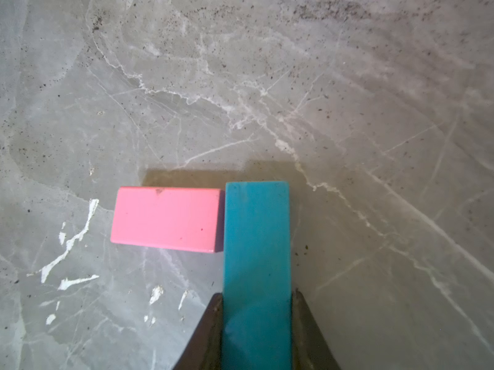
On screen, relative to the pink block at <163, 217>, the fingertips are lower.
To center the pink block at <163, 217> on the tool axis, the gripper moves 4.4 centimetres to the left and 3.0 centimetres up.
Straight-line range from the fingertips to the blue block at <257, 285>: 1.9 centimetres.
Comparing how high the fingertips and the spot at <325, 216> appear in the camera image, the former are lower.
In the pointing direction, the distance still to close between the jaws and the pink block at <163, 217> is 2.1 centimetres.
